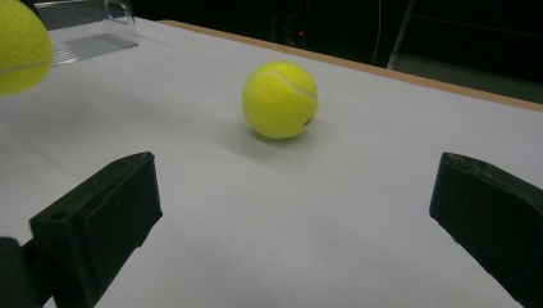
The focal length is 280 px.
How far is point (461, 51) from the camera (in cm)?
131.0
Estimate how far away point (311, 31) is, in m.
1.78
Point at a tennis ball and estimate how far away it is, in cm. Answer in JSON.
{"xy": [279, 99], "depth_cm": 21.4}
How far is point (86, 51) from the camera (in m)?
0.39
